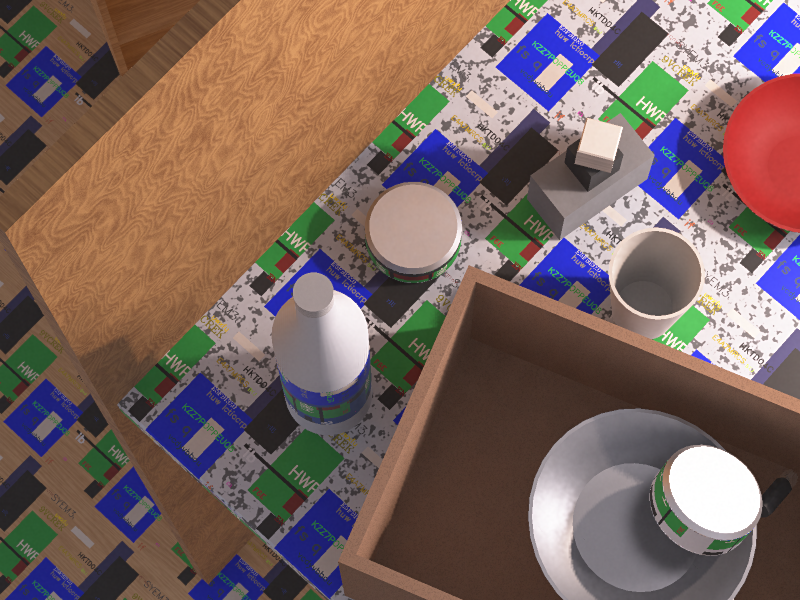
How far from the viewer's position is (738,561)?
1.703m

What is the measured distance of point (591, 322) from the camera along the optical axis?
169.2cm

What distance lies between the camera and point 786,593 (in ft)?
5.893

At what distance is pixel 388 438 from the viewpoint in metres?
1.840

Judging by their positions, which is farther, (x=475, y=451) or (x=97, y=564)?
(x=97, y=564)

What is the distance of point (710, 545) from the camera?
166.2cm

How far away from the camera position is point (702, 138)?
1917 millimetres

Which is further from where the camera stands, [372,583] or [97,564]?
[97,564]

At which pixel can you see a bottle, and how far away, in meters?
(323, 357), 1.640 meters

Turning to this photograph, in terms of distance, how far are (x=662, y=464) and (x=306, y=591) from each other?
108.7 centimetres

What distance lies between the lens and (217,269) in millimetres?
1810

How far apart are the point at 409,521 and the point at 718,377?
30.7cm

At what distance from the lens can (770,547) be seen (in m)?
1.808

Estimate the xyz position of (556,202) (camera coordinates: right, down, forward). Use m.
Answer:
(0.135, -0.084, 1.836)

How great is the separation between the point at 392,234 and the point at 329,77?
0.210 meters

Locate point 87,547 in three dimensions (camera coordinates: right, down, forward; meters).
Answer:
(-0.405, 0.321, 2.760)

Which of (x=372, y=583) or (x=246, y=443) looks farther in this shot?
(x=246, y=443)

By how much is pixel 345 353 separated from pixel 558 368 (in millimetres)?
259

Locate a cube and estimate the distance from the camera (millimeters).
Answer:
[598,145], 1776 millimeters
